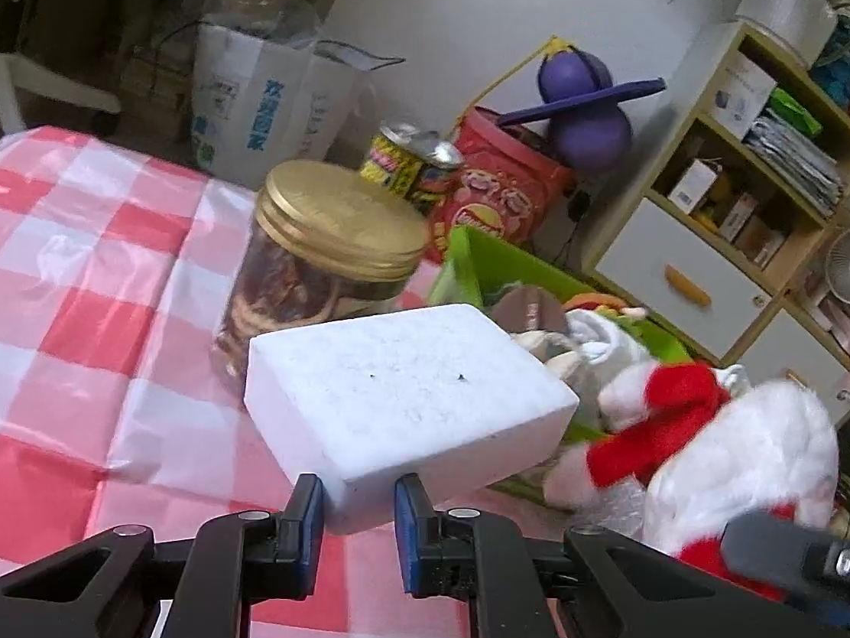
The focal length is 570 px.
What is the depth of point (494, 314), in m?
0.332
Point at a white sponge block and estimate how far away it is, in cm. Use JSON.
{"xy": [429, 392], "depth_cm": 16.2}
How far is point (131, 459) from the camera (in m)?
0.234
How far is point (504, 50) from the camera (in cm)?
113.2
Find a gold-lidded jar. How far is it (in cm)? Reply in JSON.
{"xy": [335, 247], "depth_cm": 23.2}
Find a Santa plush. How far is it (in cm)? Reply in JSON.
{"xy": [714, 457], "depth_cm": 14.4}
